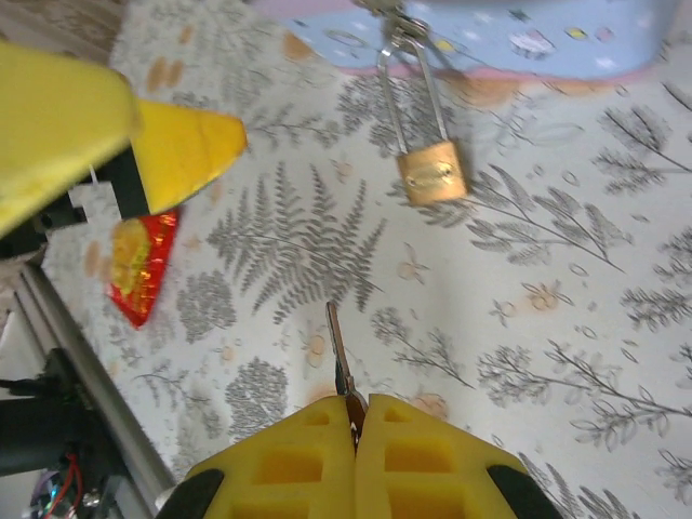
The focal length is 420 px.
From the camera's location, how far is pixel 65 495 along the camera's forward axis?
365 millimetres

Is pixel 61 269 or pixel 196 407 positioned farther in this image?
pixel 61 269

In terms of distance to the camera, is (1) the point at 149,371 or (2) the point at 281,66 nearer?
(2) the point at 281,66

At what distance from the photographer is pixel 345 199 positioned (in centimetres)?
23.8

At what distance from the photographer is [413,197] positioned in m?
0.197

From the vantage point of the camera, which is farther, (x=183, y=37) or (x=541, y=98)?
(x=183, y=37)

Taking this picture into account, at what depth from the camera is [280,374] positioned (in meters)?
0.247

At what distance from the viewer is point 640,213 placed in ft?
0.493

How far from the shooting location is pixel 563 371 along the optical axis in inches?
6.18

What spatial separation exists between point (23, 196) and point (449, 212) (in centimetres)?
15.9

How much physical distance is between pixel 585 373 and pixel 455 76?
147 millimetres

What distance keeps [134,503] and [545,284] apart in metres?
0.338

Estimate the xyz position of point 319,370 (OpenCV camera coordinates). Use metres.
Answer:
(-0.016, 0.060, 0.229)

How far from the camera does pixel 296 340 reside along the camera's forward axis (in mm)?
243

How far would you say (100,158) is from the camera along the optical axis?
0.098 meters

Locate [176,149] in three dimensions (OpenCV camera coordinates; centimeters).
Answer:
(-8.2, -5.2, 19.9)

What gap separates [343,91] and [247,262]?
0.411 ft

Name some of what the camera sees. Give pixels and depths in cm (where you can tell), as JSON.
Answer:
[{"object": "key", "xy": [340, 351]}, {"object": "padlock", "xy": [433, 173], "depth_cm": 18.5}]
